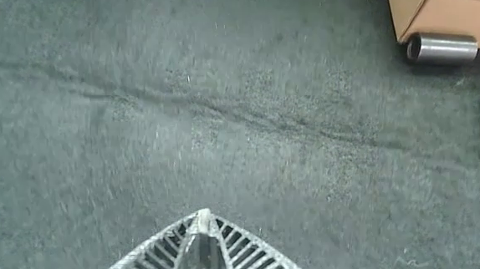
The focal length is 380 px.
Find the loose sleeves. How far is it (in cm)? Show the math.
Position in the image: (443, 48)
Edges: (441, 64), (443, 34)
Apparent size = sqrt((443 - 441)^2 + (64 - 34)^2) = 30 px
Real size ≈ 1.6 cm
Distance = focal length * real size / apparent size = 380 * 1.6 / 30 = 20.3 cm
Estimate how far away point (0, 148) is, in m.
0.178
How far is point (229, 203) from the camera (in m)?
0.177
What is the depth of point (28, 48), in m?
0.201
